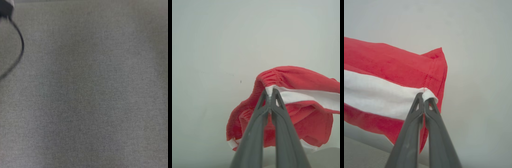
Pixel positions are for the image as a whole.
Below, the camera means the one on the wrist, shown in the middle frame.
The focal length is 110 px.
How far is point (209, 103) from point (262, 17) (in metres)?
0.257

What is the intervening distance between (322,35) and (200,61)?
0.384 m

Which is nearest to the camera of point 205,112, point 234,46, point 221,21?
point 221,21

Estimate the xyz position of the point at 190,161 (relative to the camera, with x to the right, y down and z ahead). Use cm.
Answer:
(-19.0, 22.5, 34.4)

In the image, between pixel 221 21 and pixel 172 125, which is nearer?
pixel 221 21

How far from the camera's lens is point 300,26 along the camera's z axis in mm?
319

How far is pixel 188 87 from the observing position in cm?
27.9

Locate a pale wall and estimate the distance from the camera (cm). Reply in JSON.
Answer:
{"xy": [189, 46], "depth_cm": 25.3}

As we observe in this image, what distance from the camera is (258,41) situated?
29.7 centimetres

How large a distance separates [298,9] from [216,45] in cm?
24.6

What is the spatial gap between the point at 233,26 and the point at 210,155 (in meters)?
0.376

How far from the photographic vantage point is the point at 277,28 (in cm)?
30.0

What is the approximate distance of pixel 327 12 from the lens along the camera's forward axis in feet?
1.109

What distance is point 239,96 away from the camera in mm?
330

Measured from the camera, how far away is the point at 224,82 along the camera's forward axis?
305mm

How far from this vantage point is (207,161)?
1.193ft

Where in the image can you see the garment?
(305, 82)

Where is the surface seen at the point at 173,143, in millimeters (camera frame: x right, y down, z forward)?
(-213, 154, 310)

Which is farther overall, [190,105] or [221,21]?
[190,105]
